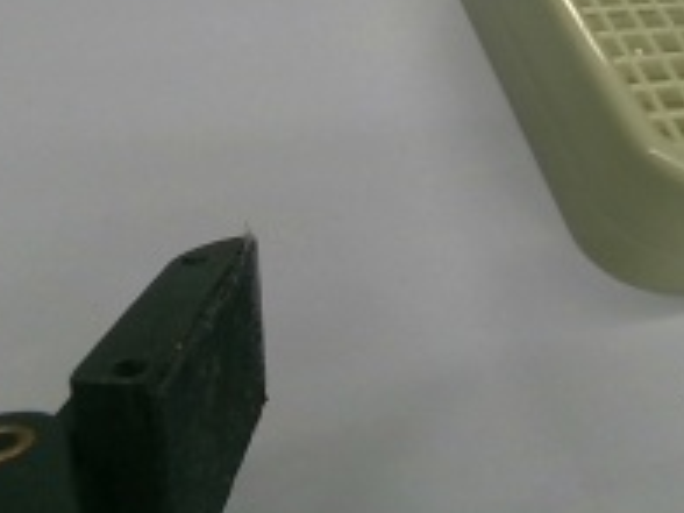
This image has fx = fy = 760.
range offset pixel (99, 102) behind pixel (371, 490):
4.9 cm
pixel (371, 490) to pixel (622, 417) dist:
5.1 cm
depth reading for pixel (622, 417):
14.3 cm
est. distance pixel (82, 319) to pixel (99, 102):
5.9 cm
